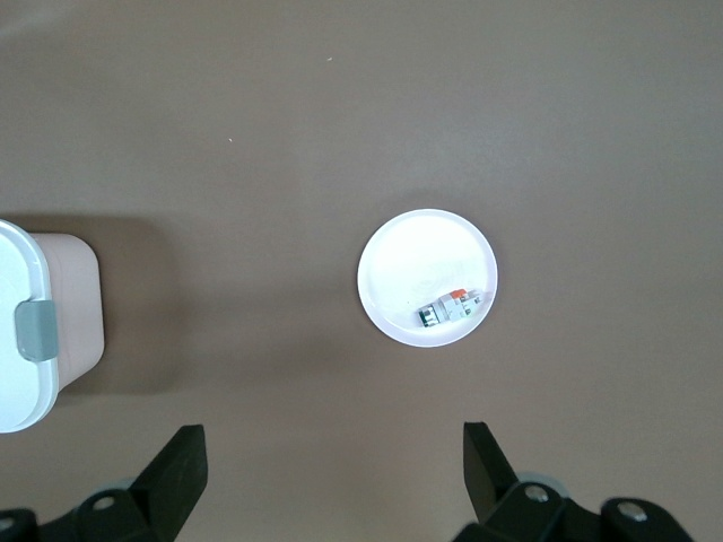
The left/right gap between the gripper fingers and the grey latch at pixel [36, 324] measures 33.3 cm left.
Counting only the direction the gripper points, the grey latch at pixel [36, 324] is ahead of the jaw tips by 29.6 cm.
